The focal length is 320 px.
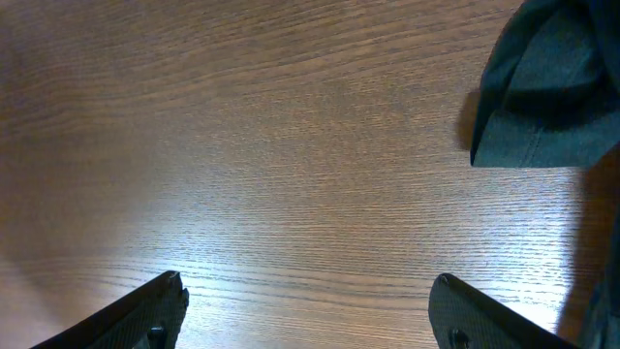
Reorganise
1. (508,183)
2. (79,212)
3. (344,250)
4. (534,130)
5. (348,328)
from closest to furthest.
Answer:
(534,130) < (508,183) < (344,250) < (348,328) < (79,212)

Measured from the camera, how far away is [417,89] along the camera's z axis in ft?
0.60

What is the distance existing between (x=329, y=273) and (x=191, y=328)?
166 mm

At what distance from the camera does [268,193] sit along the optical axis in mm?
233

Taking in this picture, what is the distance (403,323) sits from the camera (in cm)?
23.2

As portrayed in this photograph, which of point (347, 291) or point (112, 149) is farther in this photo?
point (112, 149)

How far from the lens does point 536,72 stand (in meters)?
0.15

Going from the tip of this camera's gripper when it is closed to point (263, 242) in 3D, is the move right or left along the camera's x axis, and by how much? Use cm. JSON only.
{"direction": "left", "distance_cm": 3.4}

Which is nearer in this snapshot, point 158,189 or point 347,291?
point 347,291

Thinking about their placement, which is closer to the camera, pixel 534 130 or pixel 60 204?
pixel 534 130

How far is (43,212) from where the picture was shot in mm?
325

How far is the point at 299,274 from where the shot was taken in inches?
9.73

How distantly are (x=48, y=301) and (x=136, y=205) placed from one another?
219 millimetres

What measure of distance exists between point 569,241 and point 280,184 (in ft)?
0.59

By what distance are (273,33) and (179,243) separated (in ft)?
0.63

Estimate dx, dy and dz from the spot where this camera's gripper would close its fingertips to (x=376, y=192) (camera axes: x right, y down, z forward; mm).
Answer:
(46, -22, 113)

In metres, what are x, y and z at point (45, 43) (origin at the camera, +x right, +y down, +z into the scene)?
(-0.216, -0.107, 0.256)

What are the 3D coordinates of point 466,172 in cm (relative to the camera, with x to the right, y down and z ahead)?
(9.5, -0.1, 18.7)

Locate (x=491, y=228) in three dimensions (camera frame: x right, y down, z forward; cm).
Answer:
(11.4, 3.4, 19.2)

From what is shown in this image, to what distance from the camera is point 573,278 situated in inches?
7.36

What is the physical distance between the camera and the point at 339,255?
231 millimetres

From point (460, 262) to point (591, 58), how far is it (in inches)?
5.13

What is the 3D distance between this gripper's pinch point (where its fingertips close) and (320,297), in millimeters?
166

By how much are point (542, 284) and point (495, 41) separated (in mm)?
149

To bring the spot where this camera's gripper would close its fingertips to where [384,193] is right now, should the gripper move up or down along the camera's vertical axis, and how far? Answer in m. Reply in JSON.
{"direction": "up", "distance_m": 0.022}

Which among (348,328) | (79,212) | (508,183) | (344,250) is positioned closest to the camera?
(508,183)

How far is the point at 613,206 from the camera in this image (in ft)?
0.56
